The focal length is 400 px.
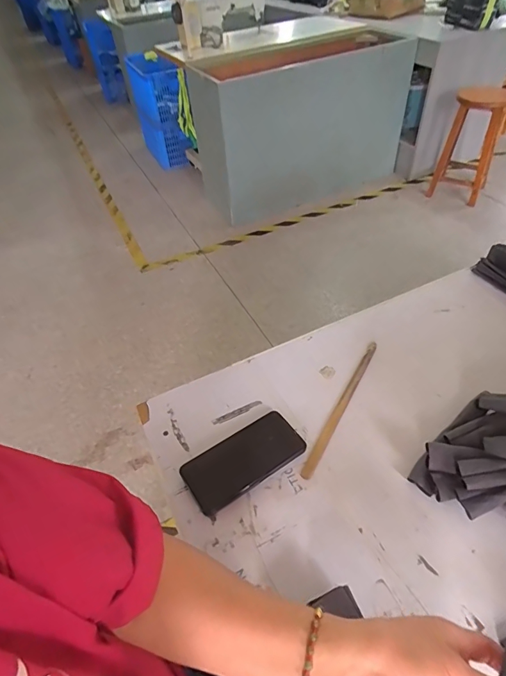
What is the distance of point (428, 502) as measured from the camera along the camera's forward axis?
503 millimetres

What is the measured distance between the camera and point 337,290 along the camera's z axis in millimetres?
2040

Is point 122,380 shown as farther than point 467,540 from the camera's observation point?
Yes

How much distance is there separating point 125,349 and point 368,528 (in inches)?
58.65

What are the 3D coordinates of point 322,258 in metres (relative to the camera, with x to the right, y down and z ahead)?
(0.371, -0.425, 2.137)

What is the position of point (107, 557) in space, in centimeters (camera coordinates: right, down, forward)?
(-10.6, 16.0, 29.2)

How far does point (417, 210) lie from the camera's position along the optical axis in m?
2.382

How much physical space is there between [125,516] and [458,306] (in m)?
0.664

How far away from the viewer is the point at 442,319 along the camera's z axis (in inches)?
28.36

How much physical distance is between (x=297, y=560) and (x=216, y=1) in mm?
2643

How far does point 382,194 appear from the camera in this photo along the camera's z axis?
2.564 m

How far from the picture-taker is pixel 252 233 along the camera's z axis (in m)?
2.382

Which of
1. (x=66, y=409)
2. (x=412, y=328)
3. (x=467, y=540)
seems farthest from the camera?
(x=66, y=409)

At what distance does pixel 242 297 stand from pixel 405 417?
1.520 meters

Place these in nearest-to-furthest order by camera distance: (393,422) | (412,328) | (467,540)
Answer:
(467,540) < (393,422) < (412,328)

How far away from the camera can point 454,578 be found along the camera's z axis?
0.451 m

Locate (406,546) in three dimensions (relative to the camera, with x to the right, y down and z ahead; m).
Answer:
(0.182, 0.247, 0.476)

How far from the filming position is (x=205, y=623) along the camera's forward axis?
31.1 cm

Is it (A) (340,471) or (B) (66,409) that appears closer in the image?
(A) (340,471)

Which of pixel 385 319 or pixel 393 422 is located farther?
pixel 385 319

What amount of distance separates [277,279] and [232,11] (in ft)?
5.127

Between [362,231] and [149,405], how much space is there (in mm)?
1930

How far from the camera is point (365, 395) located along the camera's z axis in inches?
24.50
